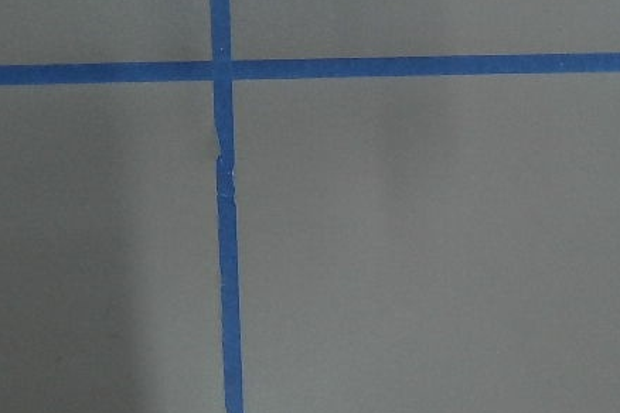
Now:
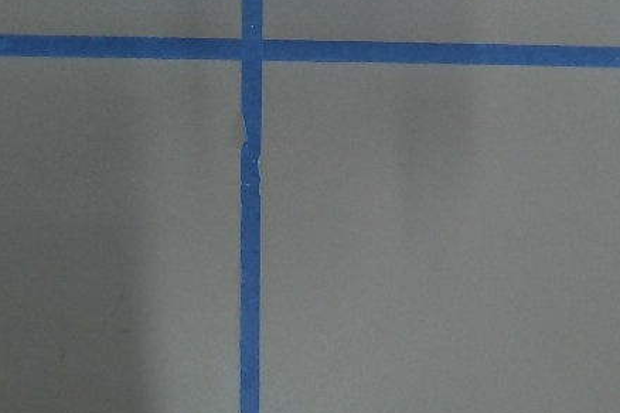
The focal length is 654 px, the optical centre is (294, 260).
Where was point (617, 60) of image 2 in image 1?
[562, 65]
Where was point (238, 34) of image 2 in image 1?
[209, 57]
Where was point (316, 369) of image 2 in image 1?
[295, 365]
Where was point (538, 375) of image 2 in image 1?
[503, 362]
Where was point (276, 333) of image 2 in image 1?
[256, 332]
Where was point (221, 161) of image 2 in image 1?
[198, 174]
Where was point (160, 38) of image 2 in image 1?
[137, 63]
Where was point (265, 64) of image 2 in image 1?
[235, 83]
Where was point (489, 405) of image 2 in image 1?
[458, 392]
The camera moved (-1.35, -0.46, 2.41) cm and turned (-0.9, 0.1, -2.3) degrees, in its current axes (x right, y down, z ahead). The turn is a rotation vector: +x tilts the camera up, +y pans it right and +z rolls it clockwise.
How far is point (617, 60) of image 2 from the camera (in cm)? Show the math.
In image 1: (562, 65)
Lens distortion: small
Corrected for the turn = (562, 65) rotated by (0.9, -0.1, 2.3) degrees = (570, 65)
Disparity in x = 570 − 617 = -47 px
Pixels from centre = 570 − 294 = 276 px
Depth = (focal length × move right − pixels from centre × move ahead) ÷ disparity = (654 × (-1.35) − 276 × 2.41) ÷ (-47) = (-882.9 − 665.16) ÷ (-47) = -1548.06 ÷ (-47) = 32.9 cm
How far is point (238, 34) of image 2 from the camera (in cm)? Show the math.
In image 1: (209, 57)
Lens distortion: small
Corrected for the turn = (209, 57) rotated by (0.9, -0.1, 2.3) degrees = (216, 42)
Disparity in x = 216 − 238 = -22 px
Pixels from centre = 216 − 294 = -78 px
Depth = (focal length × move right − pixels from centre × move ahead) ÷ disparity = (654 × (-1.35) − (-78) × 2.41) ÷ (-22) = (-882.9 − (-187.98)) ÷ (-22) = -694.92 ÷ (-22) = 31.6 cm
